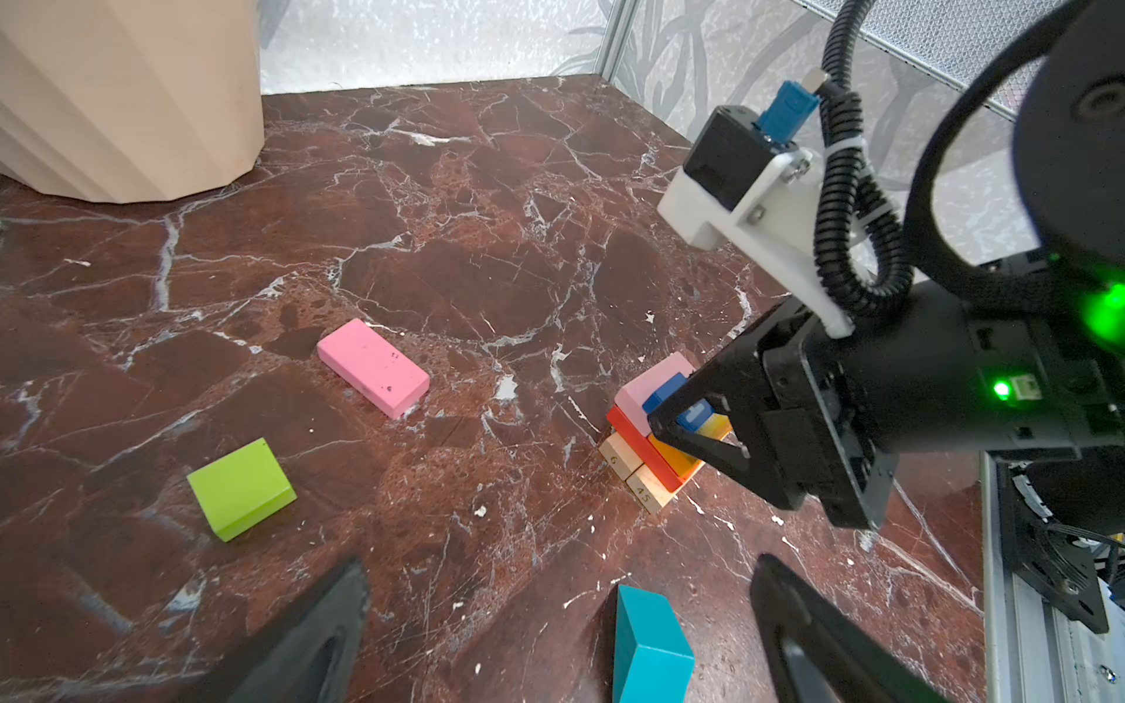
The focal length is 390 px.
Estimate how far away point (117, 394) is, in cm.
19.7
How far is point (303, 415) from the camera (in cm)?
21.9
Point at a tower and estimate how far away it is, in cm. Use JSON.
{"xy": [646, 447], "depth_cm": 24.2}
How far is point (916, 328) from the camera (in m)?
0.128
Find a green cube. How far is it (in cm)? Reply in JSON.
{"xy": [241, 488], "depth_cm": 17.8}
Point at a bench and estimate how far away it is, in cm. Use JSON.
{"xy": [487, 243], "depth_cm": 34.9}
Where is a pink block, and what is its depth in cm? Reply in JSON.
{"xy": [372, 375], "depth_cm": 22.9}
